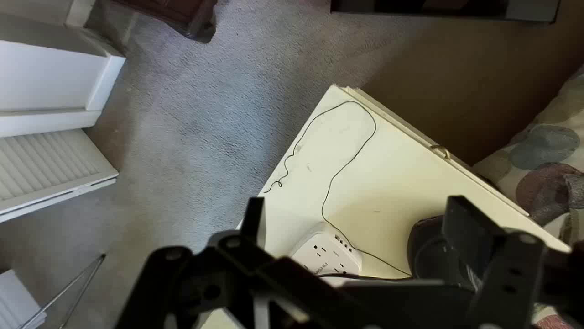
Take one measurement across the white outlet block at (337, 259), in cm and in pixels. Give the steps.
Physical size ~ 10.2 cm
Opposite edges: (304, 236), (357, 273)
Apparent size = sqrt((357 - 304)**2 + (273 - 236)**2) = 65 px
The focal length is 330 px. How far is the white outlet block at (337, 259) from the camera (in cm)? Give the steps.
Distance = focal length * physical size / apparent size = 330 * 10.2 / 65 = 51.8 cm
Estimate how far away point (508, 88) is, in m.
1.035
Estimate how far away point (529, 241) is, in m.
0.113
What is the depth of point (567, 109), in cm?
82.2
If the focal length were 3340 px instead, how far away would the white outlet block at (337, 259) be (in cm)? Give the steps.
Distance = focal length * physical size / apparent size = 3340 * 10.2 / 65 = 524.1 cm
